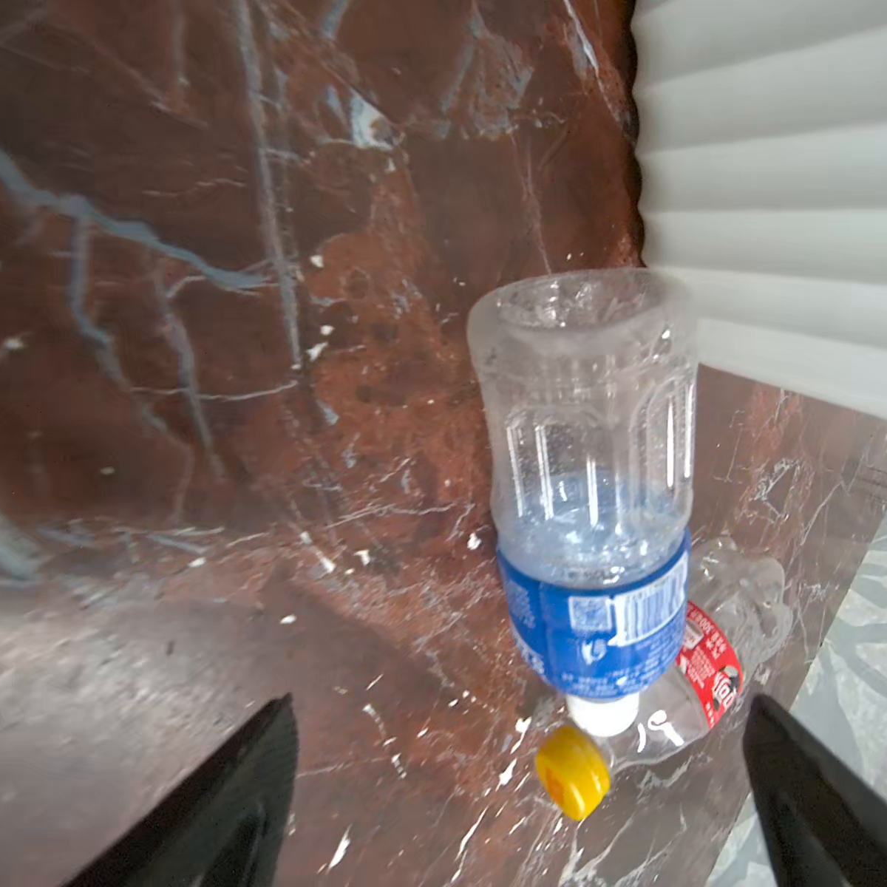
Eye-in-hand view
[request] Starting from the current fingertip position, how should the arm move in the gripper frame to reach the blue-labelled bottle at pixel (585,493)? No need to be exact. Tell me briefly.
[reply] Should be 2 centimetres right, 2 centimetres up and 5 centimetres forward.
